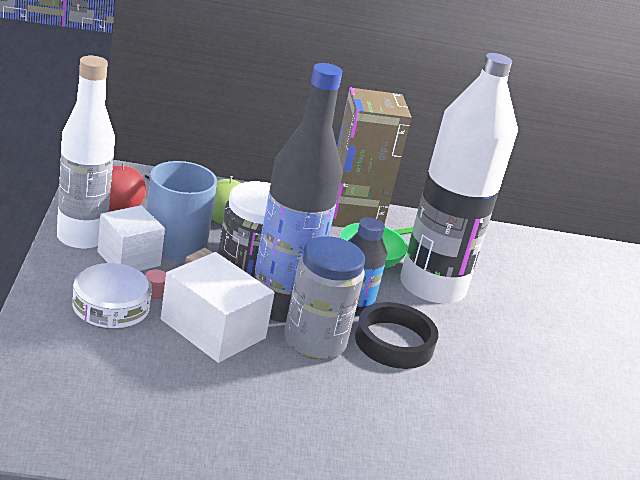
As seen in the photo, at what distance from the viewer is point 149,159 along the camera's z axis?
1.797 meters

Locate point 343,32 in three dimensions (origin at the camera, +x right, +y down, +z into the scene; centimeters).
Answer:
(3.9, -34.6, 167.3)

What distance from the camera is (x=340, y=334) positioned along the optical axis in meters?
1.101

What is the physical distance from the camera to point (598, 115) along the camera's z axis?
175.1 cm

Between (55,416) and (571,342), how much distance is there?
0.627 meters

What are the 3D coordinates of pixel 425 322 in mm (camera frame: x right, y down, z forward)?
(124, 97, 1176)

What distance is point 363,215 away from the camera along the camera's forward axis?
136.4cm

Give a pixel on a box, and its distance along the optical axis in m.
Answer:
[216, 306], 1.055 m

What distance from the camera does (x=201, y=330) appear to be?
1.081 metres

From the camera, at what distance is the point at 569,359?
1205mm

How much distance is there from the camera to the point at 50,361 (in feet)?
3.389

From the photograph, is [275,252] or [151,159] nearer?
[275,252]

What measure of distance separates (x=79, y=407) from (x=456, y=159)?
1.646ft

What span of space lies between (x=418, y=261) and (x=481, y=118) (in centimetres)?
20.5

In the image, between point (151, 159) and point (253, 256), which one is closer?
point (253, 256)

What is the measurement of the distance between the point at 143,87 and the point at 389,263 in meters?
0.666

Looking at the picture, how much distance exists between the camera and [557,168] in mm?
1806
